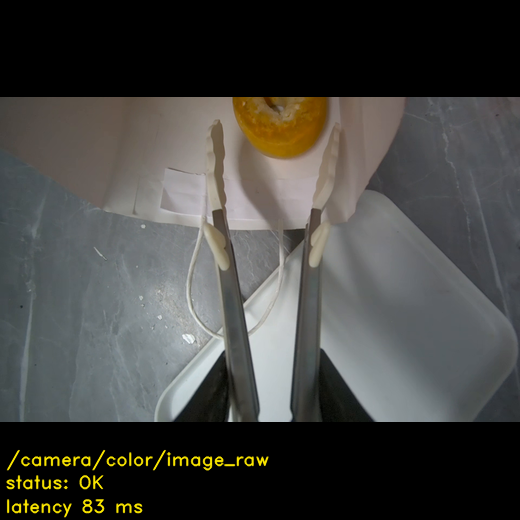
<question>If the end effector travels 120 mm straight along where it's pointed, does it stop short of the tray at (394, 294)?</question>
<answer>no</answer>
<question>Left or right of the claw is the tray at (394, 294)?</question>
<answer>right</answer>
